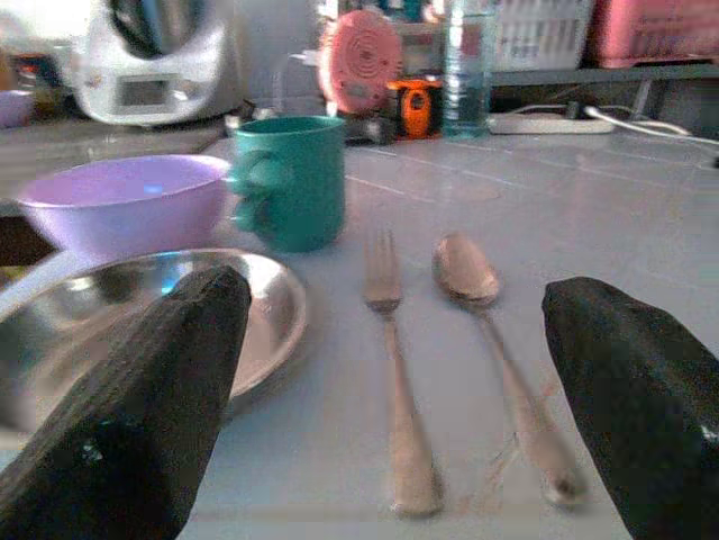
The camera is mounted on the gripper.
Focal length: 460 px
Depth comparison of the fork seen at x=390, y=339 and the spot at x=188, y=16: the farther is the spot at x=188, y=16.
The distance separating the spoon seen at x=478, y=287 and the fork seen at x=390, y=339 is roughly 7 centimeters.
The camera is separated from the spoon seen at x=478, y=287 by 27 centimeters.
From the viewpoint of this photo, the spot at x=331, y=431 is 19 centimeters away.
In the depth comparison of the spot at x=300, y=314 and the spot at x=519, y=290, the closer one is the spot at x=300, y=314.
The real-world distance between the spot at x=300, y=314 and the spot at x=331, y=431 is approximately 6 centimeters.
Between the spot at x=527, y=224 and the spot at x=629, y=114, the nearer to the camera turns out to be the spot at x=527, y=224.
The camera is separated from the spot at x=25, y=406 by 20 centimeters.
